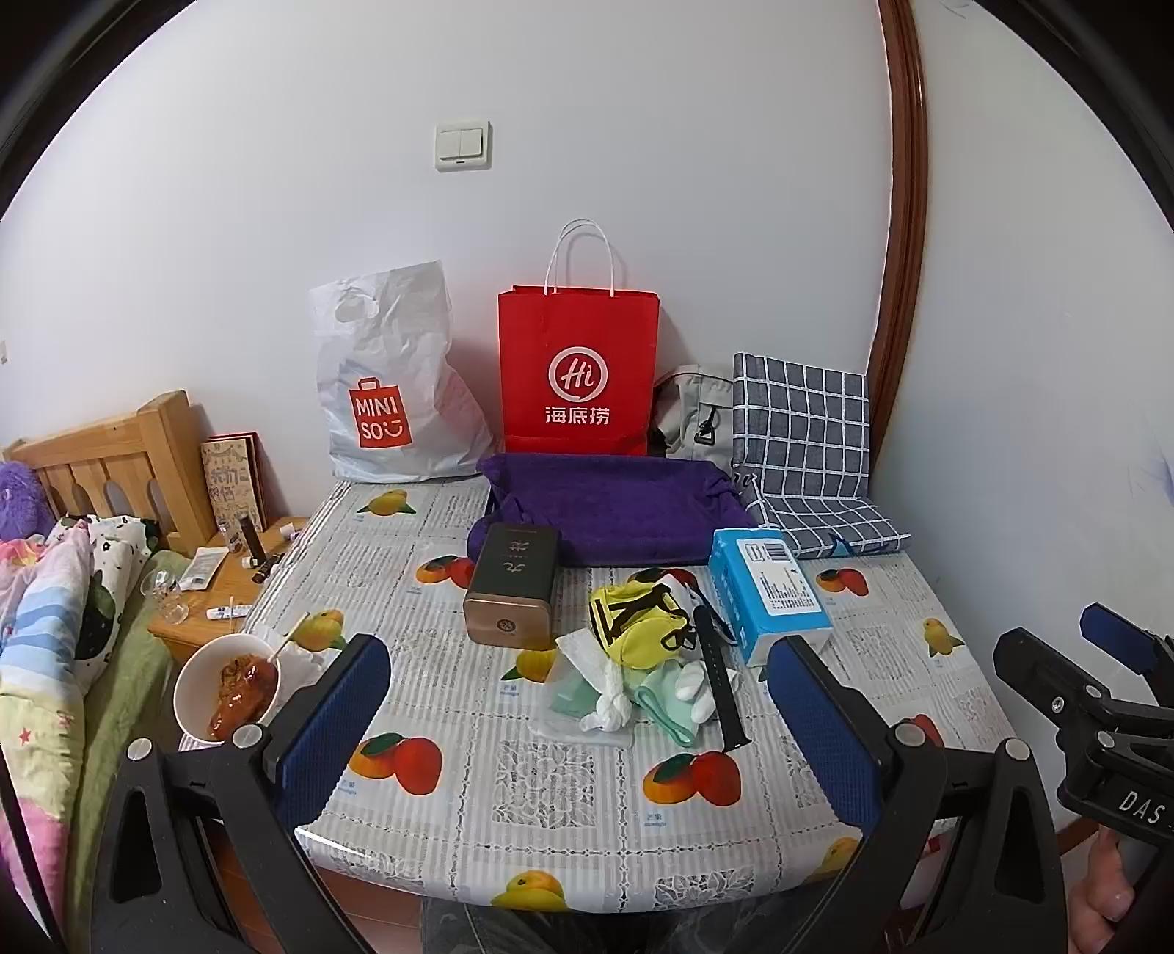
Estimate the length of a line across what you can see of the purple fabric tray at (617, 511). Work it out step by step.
True size ≈ 34.5 cm
Edges: (490, 507), (748, 515)
Size in the image = √((748 - 490)² + (515 - 507)²) = 258 px
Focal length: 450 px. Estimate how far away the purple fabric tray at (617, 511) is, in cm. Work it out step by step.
Distance from the camera = focal length × true size / size in the image = 450 × 34.5 / 258 = 60.2 cm
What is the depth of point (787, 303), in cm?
69.1
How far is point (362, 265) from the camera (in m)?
0.616
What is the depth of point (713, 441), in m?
0.681
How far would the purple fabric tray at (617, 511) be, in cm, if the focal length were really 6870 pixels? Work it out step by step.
Distance from the camera = focal length × true size / size in the image = 6870 × 34.5 / 258 = 918.7 cm
